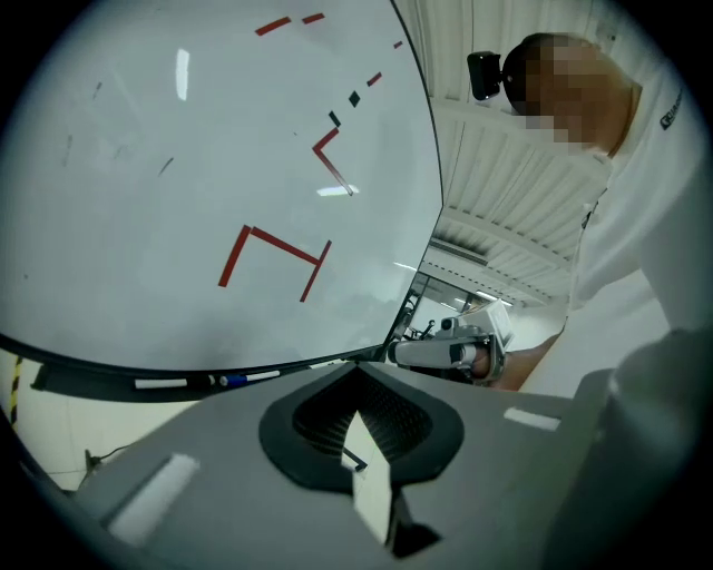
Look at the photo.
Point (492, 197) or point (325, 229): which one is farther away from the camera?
Point (492, 197).

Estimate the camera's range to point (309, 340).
348 mm.

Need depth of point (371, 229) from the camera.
391 mm.

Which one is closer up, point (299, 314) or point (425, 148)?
Point (299, 314).

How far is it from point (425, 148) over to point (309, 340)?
695 mm.

